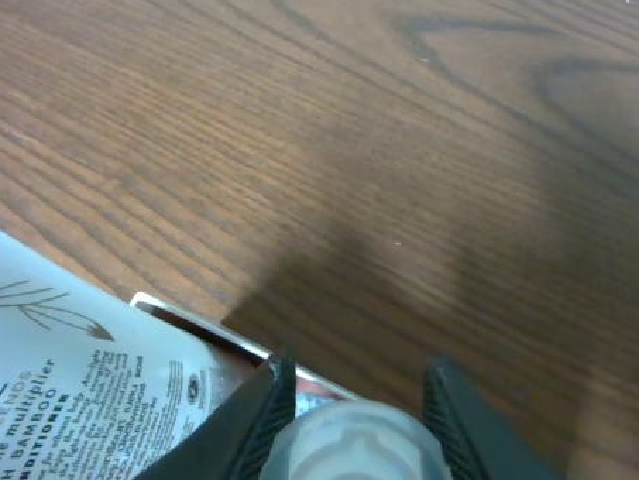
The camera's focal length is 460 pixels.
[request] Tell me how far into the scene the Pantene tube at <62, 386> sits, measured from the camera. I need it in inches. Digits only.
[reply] 3.3
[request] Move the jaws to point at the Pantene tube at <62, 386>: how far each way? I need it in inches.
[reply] left: 2.1; up: 0.3
